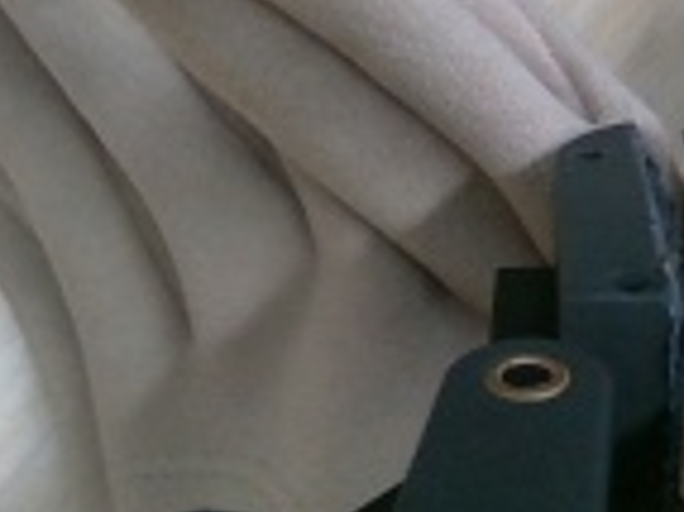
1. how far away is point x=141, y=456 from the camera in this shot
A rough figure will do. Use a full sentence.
The distance between the lens and point x=141, y=456 is 5 in.
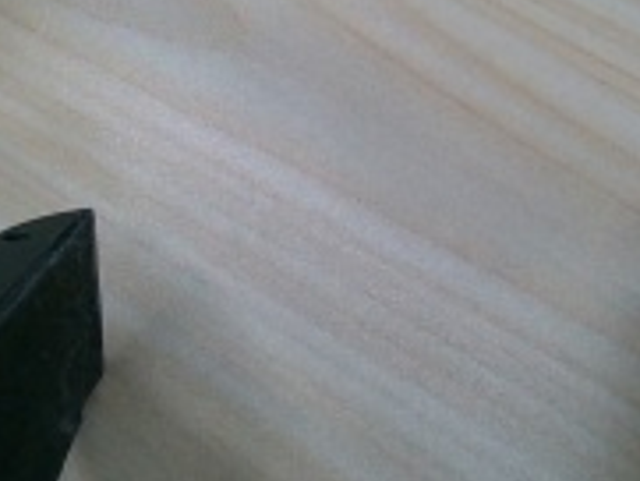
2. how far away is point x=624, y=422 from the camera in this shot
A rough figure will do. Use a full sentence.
The distance between the lens and point x=624, y=422 is 4 in.
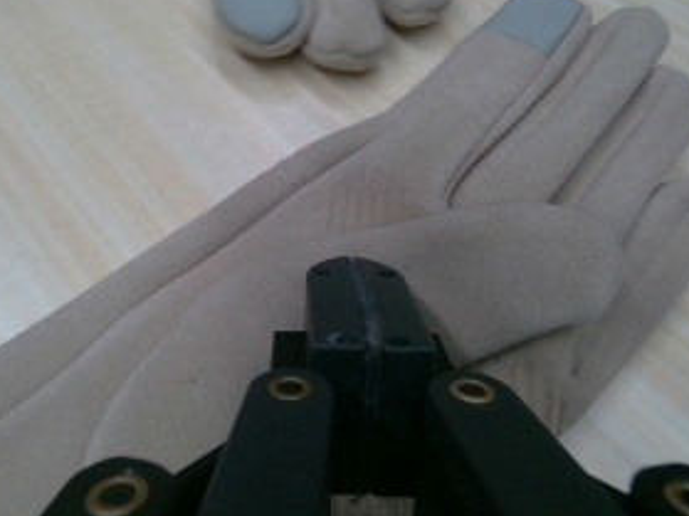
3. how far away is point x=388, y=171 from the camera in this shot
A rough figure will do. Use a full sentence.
The distance between the lens and point x=388, y=171 is 4 in.
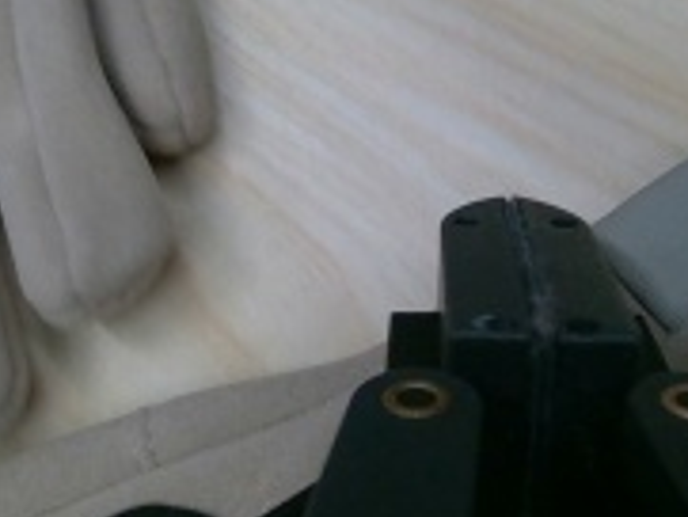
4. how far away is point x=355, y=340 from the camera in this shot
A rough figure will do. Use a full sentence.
The distance between the lens and point x=355, y=340 is 5 in.
